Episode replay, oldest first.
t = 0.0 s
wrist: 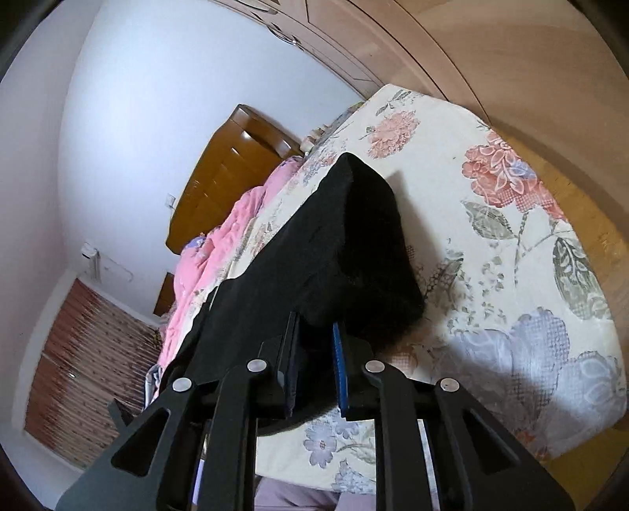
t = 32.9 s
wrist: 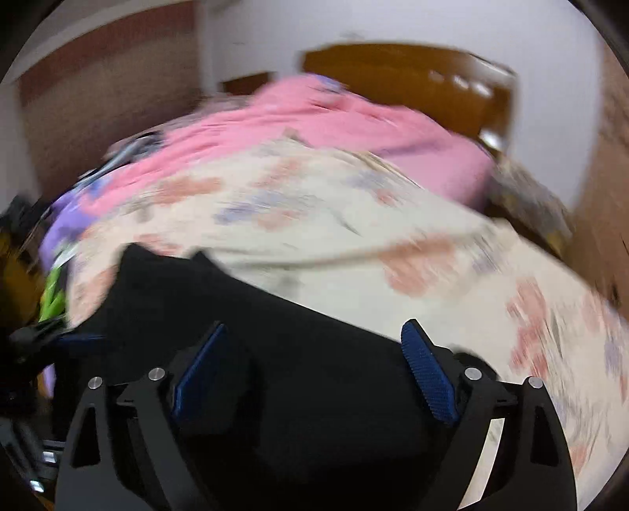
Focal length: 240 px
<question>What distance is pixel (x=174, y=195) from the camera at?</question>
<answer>roughly 16.1 inches</answer>
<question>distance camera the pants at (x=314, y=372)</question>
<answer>roughly 4.6 inches</answer>
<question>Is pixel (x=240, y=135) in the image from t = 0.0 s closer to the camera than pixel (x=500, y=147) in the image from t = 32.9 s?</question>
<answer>no</answer>
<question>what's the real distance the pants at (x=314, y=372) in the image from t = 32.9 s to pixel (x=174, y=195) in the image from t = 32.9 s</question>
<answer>roughly 17.5 inches</answer>
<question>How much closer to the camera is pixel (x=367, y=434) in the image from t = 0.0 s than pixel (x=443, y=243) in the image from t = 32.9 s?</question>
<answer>6.1 inches</answer>
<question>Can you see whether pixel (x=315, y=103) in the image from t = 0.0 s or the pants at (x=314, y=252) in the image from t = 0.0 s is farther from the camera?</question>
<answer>pixel (x=315, y=103) in the image from t = 0.0 s</answer>
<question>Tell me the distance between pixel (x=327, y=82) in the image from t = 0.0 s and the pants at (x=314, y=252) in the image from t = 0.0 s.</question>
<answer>roughly 69.7 inches</answer>
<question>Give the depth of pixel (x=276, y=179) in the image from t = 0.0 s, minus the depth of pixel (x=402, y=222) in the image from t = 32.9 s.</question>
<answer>44.9 inches</answer>
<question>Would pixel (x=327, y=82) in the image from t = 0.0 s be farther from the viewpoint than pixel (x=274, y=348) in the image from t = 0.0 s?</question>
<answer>yes</answer>
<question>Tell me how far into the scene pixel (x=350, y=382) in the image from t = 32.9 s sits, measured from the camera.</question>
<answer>roughly 4.4 inches</answer>
